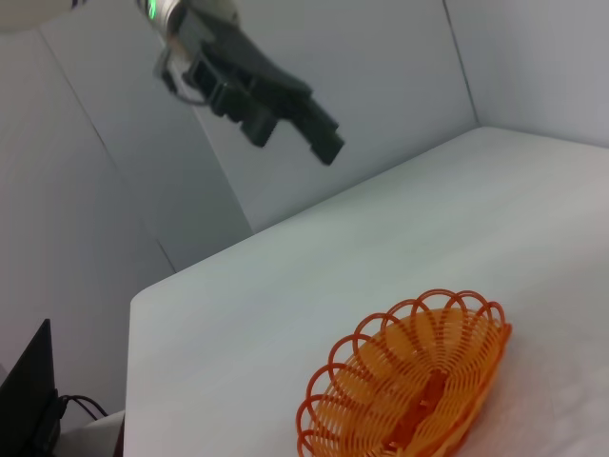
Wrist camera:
1. Checking: how far is pixel x=575, y=354 from pixel x=114, y=321 in centimeters?
105.0 cm
2. If I drew a straight line from pixel x=395, y=327 to pixel x=124, y=343, how long would it be in centimeters?
94.9 cm
3. Need depth of pixel x=215, y=421 from the camera. Answer in centimeters.
48.6 cm
4. Please identify which of pixel x=235, y=375 and pixel x=124, y=343 is nearest the camera.
Pixel x=235, y=375
5. How much greater is the camera distance to pixel x=180, y=366 than to pixel x=575, y=354 in centimeters?
20.3 cm
6. pixel x=114, y=321 vs pixel x=395, y=327, which is further away
Pixel x=114, y=321
